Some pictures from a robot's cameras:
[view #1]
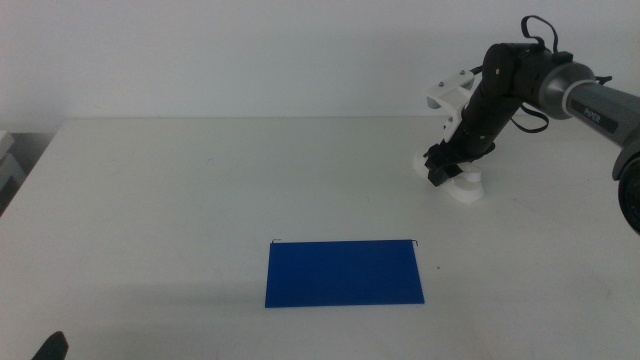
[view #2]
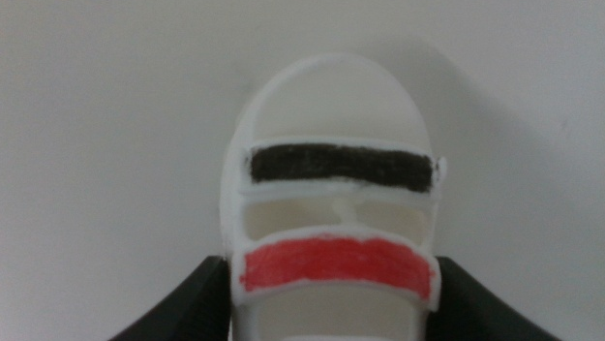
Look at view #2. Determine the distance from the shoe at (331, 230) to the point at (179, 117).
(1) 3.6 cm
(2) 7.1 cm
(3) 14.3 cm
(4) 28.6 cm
(2) 7.1 cm
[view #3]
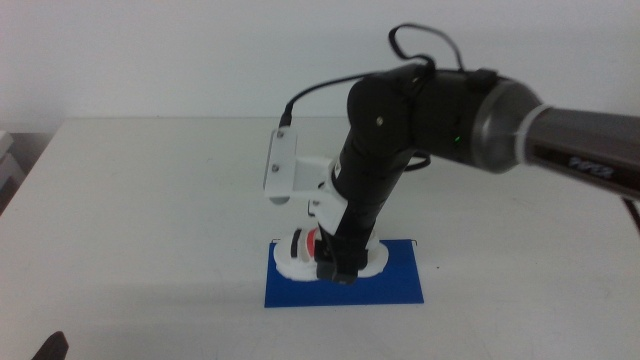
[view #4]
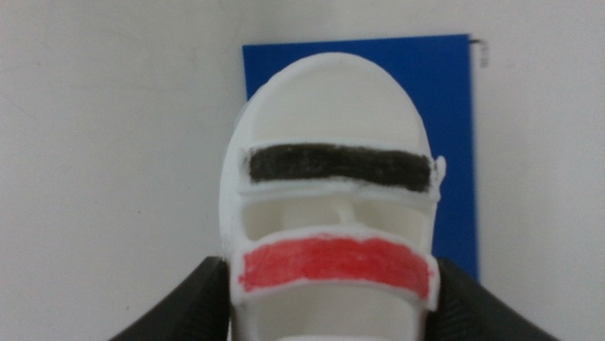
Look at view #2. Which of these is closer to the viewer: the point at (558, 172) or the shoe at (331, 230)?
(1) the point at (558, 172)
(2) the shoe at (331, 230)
(2) the shoe at (331, 230)
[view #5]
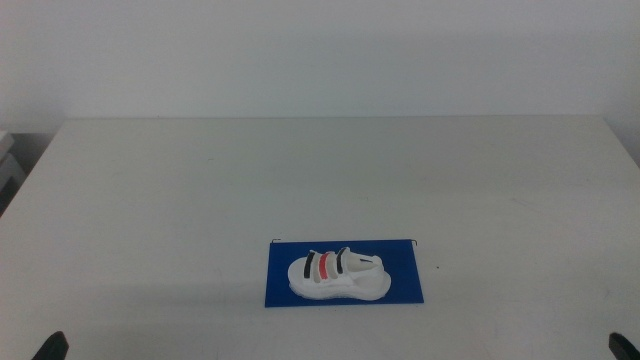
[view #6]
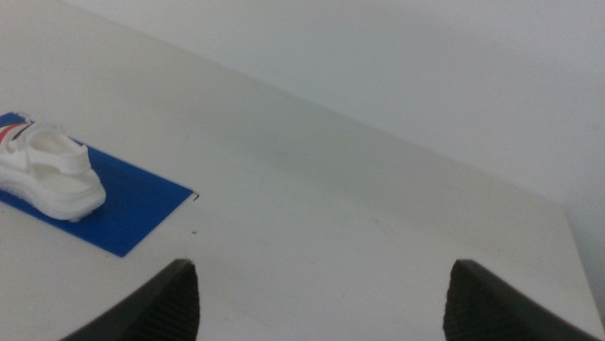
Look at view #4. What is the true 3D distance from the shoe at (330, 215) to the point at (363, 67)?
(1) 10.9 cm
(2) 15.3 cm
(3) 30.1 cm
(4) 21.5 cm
(1) 10.9 cm
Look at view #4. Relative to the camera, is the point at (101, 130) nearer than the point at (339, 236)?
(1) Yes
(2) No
(2) No
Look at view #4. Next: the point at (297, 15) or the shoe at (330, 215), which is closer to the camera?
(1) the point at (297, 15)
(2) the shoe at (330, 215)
(2) the shoe at (330, 215)
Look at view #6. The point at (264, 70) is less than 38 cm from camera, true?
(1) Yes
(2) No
(2) No
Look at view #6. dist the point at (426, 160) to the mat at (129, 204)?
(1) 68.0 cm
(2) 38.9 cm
(2) 38.9 cm
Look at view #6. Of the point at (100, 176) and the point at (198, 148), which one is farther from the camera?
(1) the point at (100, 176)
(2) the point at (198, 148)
(2) the point at (198, 148)
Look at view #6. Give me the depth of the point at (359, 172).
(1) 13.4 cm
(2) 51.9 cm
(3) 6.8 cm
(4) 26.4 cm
(2) 51.9 cm
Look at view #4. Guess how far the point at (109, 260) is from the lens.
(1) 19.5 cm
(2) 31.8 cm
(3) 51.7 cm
(1) 19.5 cm
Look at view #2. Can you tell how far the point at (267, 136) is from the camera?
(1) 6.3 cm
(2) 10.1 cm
(2) 10.1 cm
